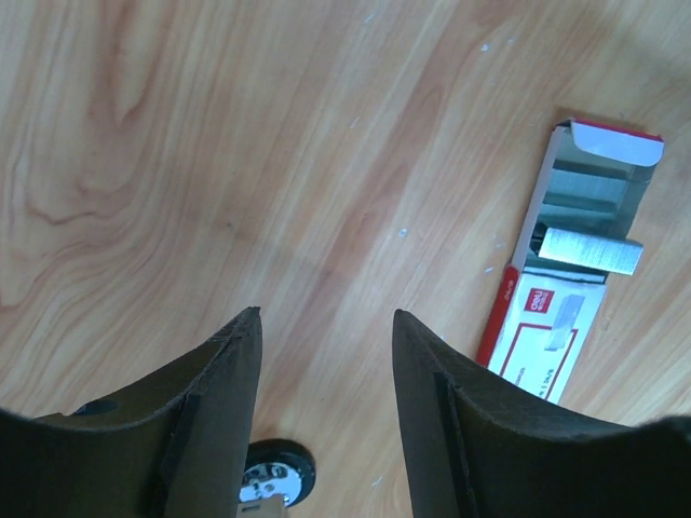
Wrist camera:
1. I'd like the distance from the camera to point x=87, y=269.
Depth: 167 mm.
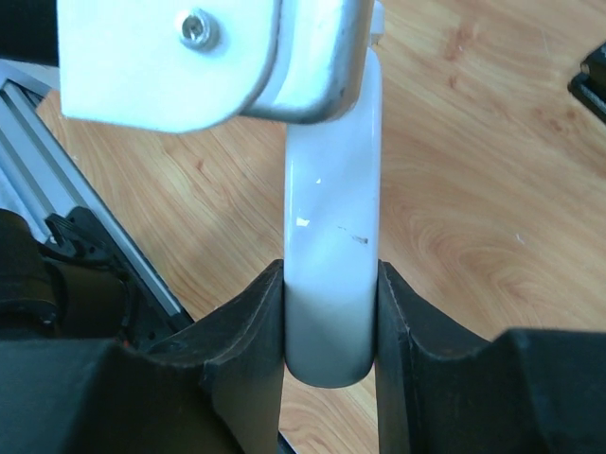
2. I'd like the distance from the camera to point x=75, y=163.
Depth: 405 mm.
